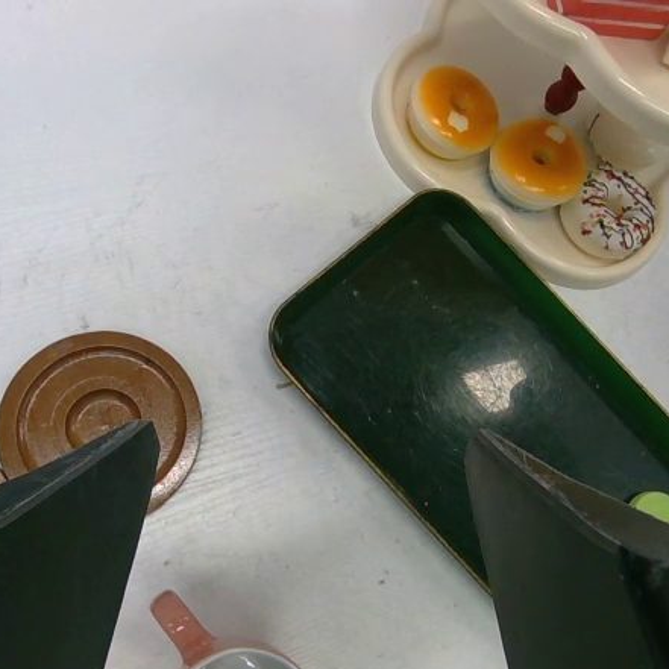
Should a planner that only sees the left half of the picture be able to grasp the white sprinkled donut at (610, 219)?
no
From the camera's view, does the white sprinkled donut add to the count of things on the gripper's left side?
no
